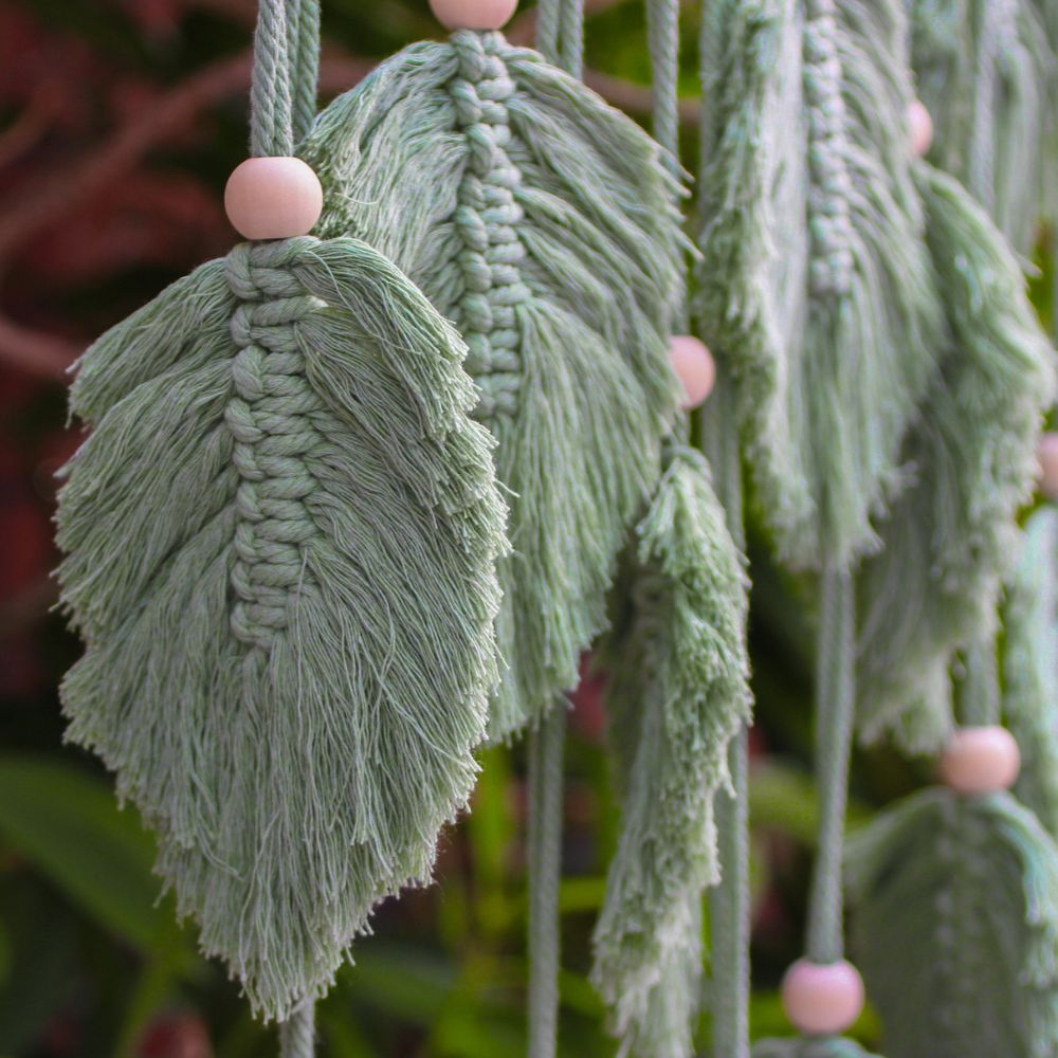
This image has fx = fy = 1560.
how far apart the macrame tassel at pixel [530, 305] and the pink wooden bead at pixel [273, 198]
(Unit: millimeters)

roughly 49 millimeters

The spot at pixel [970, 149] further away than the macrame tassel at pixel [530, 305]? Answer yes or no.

yes

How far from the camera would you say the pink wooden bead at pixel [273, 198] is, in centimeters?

I'd say 25.3 centimeters.

